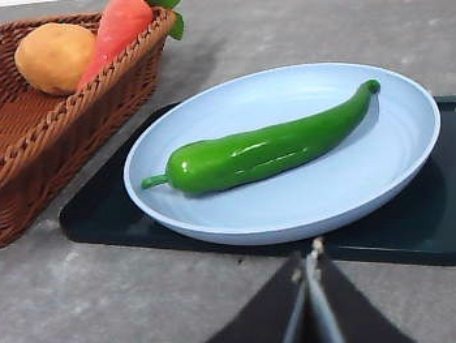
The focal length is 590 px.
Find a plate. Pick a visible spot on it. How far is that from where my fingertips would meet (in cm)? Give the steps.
Where the fingertips would meet: at (312, 296), depth: about 12.3 cm
Plate: at (330, 192), depth: about 34.1 cm
Forward = object depth - fingertip depth = 34.1 - 12.3 = 21.8 cm
Right of the fingertips: about 1.2 cm
Down from the fingertips: about -0.8 cm
Total distance = sqrt(forward^2 + right^2 + down^2) = sqrt(21.8^2 + 1.2^2 + (-0.8)^2) = 21.8 cm
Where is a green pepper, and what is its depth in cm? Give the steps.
Pixel: (220, 163)
Opposite edges: (259, 130), (274, 174)
Span in pixels = sqrt((274 - 259)^2 + (174 - 130)^2) = 46 px
Physical span: about 2.8 cm
Depth = focal length * physical span / span in pixels = 590 * 2.8 / 46 = 35.9 cm
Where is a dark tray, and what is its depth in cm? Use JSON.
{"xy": [441, 222], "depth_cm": 30.6}
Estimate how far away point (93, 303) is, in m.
0.31
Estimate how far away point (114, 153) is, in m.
0.44
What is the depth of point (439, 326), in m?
0.26
